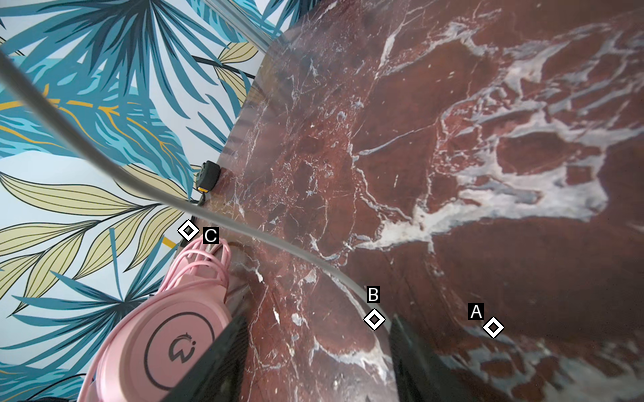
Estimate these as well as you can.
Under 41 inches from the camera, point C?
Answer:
Yes
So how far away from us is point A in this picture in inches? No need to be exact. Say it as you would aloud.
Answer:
Four inches
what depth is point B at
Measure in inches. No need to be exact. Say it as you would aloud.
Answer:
Five inches
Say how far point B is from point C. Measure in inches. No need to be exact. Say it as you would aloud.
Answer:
Twenty-one inches
